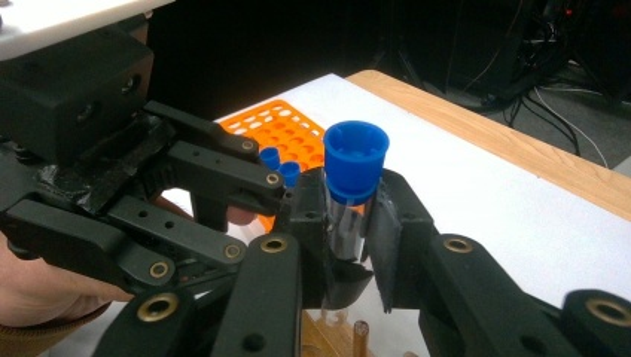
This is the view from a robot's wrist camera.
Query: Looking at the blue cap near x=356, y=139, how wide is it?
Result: 1.3cm
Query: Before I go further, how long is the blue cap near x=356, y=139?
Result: 2.0cm
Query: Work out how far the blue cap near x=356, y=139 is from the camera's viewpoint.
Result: 7.3cm
